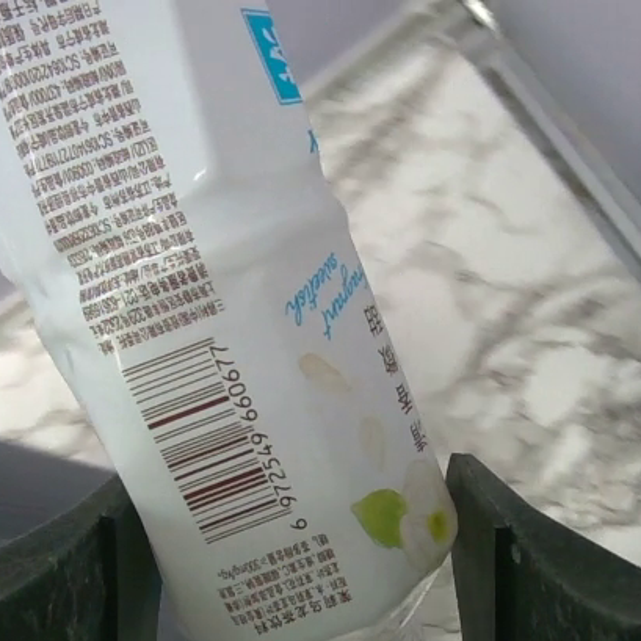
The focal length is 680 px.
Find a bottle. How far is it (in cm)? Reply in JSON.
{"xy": [113, 105], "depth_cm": 10.2}
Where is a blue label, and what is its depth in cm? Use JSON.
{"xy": [275, 71], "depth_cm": 11.2}
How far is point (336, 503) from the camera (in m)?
0.11
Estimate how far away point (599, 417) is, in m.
0.41
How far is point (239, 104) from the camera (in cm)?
10.7
